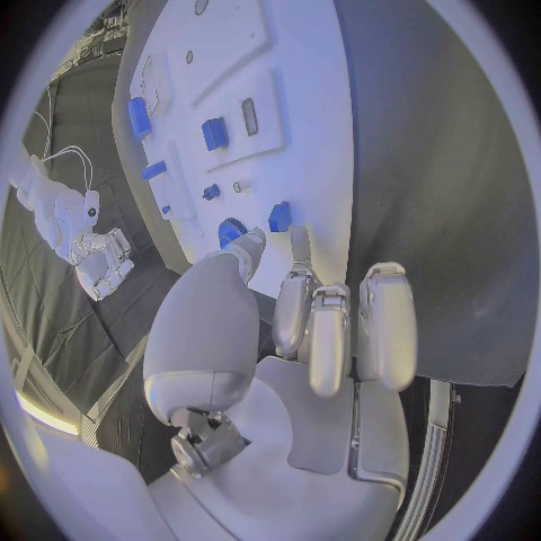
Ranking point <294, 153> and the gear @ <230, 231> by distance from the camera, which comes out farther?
The gear @ <230, 231>, I'd say.
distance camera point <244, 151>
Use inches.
Roughly 4.8 inches from the viewpoint.
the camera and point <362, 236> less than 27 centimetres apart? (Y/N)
Y
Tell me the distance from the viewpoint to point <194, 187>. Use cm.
Approximately 20.0 centimetres.
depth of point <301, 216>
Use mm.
134 millimetres, roughly.
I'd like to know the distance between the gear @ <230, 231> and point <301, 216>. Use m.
Somewhere around 0.098 metres.
